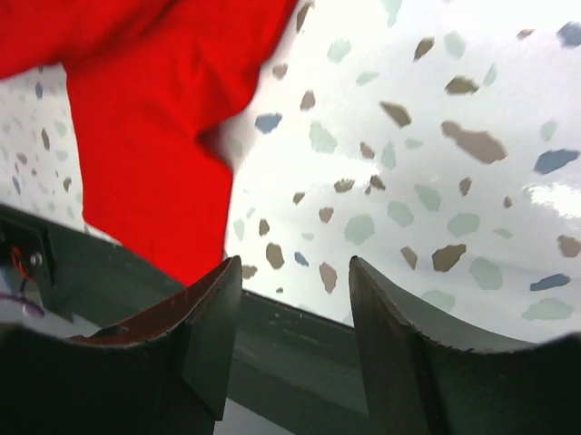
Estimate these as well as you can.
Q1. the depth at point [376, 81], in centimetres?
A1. 17.8 centimetres.

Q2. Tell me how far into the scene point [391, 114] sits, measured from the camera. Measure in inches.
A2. I'd say 7.0 inches.

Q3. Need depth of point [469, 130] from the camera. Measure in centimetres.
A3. Estimated at 16.4 centimetres.

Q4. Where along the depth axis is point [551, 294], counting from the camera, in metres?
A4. The camera is 0.167 metres from point [551, 294].

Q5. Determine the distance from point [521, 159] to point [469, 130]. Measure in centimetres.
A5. roughly 2.6 centimetres

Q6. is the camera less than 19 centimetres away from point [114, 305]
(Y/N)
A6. N

